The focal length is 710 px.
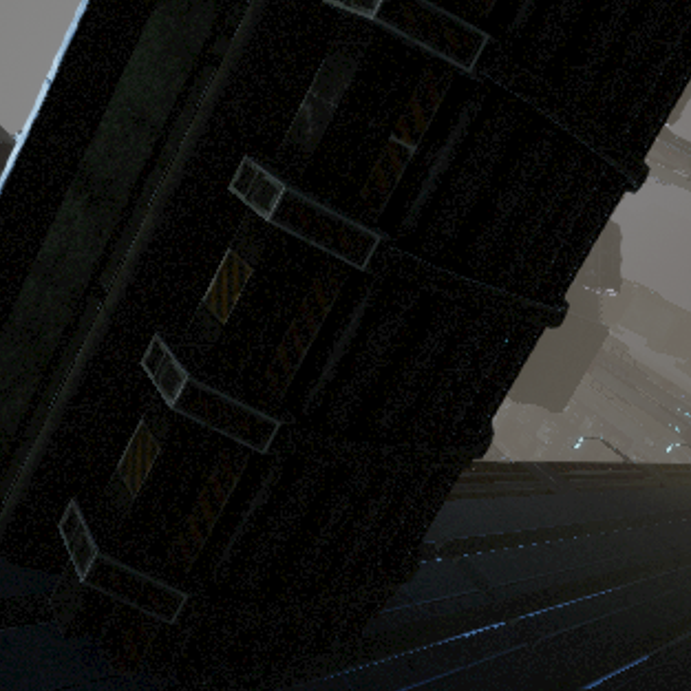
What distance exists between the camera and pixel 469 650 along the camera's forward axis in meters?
7.47

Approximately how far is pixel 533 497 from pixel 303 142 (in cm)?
903

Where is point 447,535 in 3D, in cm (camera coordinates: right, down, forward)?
(130, 227, 930)

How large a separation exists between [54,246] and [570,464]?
13502mm

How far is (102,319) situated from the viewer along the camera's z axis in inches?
201

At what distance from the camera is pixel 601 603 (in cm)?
974

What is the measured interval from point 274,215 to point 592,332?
40.7m

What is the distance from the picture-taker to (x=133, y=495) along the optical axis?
4.95m

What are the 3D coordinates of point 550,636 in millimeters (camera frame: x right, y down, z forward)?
(2318, 3140, 8421)

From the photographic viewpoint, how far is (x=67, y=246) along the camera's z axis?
5.12 m

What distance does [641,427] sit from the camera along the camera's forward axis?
71.7 meters

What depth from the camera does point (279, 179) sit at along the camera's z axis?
418 centimetres

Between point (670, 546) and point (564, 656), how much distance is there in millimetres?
5943

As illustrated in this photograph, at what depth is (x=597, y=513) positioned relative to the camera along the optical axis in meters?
12.7

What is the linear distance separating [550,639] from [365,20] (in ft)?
23.2

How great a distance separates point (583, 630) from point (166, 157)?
7.30m

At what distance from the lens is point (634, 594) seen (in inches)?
412

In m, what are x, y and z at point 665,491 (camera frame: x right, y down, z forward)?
(7.12, 3.07, 16.03)
